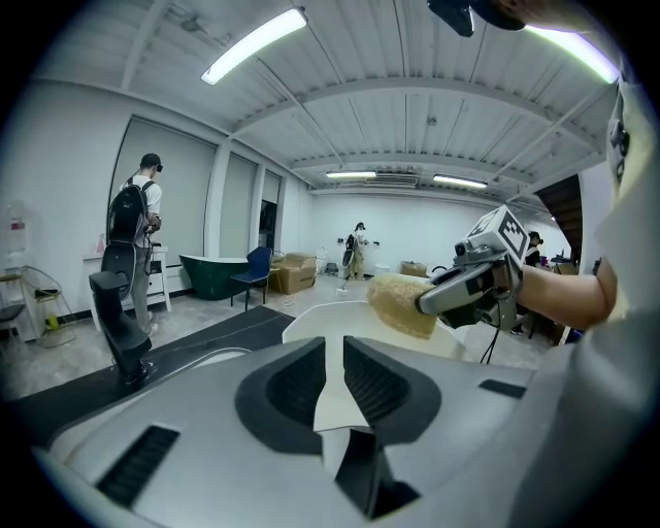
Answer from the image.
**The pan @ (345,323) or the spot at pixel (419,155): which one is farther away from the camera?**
spot at pixel (419,155)

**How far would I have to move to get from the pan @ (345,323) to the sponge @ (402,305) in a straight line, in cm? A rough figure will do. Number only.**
22

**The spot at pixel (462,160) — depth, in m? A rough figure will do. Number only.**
2.22

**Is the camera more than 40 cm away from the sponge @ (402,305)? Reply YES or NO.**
NO

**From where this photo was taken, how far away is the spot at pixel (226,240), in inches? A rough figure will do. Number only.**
108

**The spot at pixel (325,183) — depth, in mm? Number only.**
4745

